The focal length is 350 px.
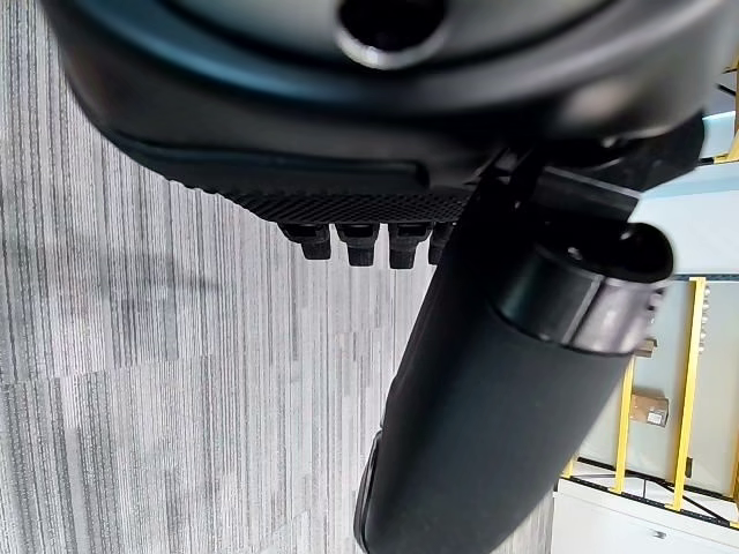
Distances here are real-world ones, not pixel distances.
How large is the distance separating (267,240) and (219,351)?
0.27 m

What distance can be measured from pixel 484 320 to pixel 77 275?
2.275 feet

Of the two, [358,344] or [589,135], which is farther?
[358,344]

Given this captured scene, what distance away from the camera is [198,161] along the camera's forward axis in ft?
0.21

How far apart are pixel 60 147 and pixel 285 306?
49.7 cm

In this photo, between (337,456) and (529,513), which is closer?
(529,513)

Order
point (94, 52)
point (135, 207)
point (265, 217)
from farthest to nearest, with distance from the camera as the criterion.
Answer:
point (135, 207) > point (265, 217) > point (94, 52)

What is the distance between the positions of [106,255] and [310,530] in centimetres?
90.2

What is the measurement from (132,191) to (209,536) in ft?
2.36

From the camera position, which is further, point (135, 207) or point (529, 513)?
point (135, 207)

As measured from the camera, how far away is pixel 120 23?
46mm

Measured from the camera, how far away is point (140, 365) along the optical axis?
24.61 inches

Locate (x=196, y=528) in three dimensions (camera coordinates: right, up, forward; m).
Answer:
(-0.397, -0.491, 0.739)

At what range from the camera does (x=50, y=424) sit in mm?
532

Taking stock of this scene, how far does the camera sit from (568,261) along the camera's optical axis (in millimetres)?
54

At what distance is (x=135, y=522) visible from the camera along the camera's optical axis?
0.64 m

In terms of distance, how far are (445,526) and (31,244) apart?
68.2cm

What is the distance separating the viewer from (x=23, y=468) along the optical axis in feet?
1.67

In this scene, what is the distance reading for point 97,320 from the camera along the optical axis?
0.57 meters

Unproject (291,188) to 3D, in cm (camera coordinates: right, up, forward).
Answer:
(-2.0, 2.2, 7.3)

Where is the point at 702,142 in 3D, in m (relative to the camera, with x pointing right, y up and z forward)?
(0.050, 0.024, 0.056)

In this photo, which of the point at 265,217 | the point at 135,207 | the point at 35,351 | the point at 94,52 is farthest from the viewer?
the point at 135,207

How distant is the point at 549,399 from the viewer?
0.06m
